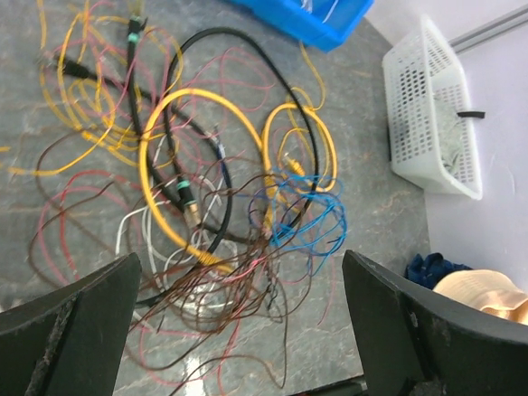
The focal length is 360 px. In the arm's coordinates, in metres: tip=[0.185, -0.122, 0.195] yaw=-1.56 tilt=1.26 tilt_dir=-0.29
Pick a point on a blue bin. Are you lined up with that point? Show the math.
Blue bin: at (287, 15)
Where the gripper would land if lowered vertically: (84, 285)
Offset right in the image ≈ 0.203 m
Offset up in the image ≈ 0.359 m
Image right, in the arm's axes = (cos(yaw), sin(yaw)) = (cos(-1.56), sin(-1.56)) = (0.011, -1.000)
Image up, in the arm's axes = (-sin(yaw), cos(yaw)) = (1.000, 0.011)
Move = offset right · image right + offset up · image up = 0.203 · (0.011, -1.000) + 0.359 · (1.000, 0.011) = (0.361, -0.199) m
Goal = tip + move = (0.185, -0.122) + (0.361, -0.199) = (0.546, -0.321) m
Length of the move = √(0.361² + (-0.199)²) = 0.412 m
Lined up (within 0.02 m)? 0.412 ≥ 0.02, so no
